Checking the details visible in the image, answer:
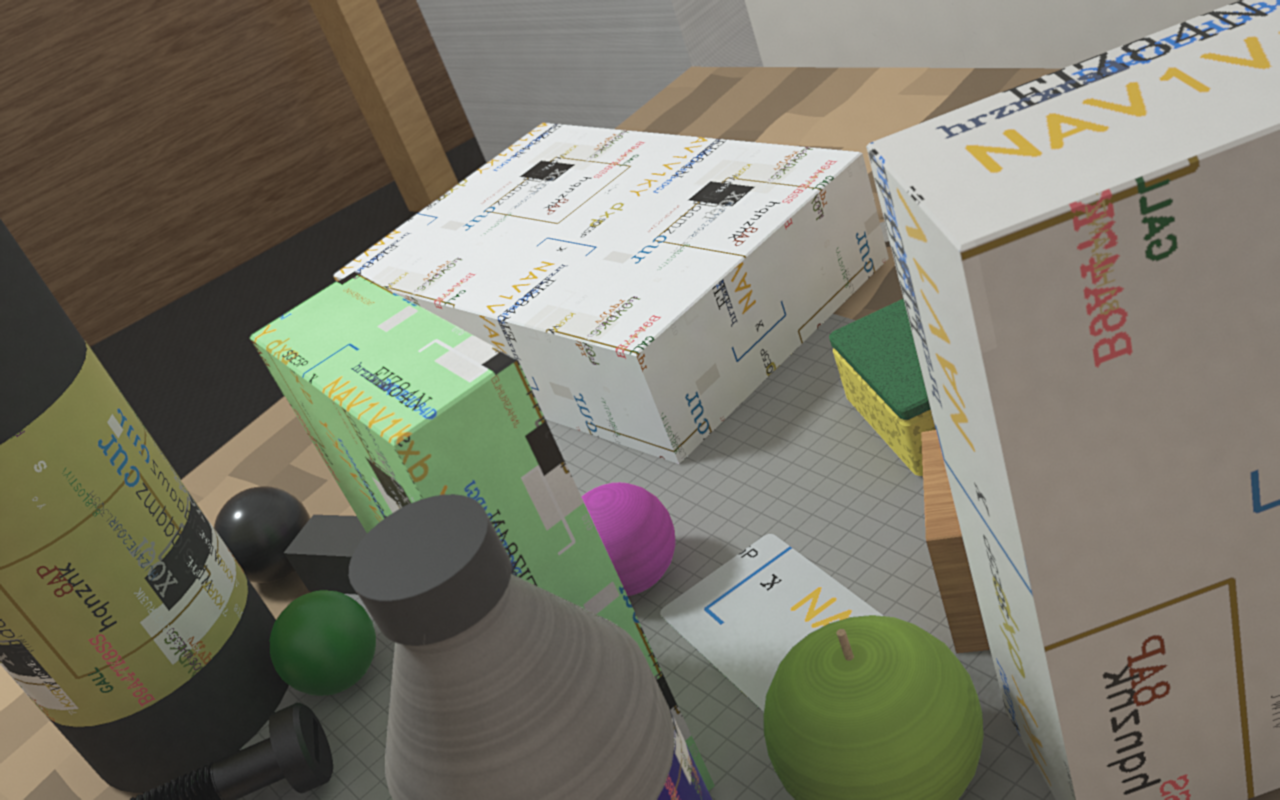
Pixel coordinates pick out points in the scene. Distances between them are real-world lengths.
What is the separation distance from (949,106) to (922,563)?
36.6cm

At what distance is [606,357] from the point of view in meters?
0.53

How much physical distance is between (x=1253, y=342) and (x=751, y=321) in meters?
0.30

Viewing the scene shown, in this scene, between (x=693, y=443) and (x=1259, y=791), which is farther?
(x=693, y=443)

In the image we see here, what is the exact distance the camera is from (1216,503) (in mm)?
289

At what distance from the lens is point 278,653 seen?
1.583ft

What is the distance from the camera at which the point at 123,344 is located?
9.199ft

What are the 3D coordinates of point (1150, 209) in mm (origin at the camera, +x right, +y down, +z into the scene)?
(97, -36, 245)

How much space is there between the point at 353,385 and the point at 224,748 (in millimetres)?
227

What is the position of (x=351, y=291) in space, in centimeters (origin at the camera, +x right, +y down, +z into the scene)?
(-8.4, -3.2, 37.5)

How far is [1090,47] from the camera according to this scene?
80.8 cm

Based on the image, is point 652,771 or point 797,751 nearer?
point 652,771

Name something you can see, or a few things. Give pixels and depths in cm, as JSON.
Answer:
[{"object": "ball", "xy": [632, 532], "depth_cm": 46.7}]

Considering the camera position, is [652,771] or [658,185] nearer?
[652,771]

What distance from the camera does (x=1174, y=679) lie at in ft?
1.04

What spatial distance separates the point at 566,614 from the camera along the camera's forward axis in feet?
0.91

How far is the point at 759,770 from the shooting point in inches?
16.11

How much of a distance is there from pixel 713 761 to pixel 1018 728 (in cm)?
9.7
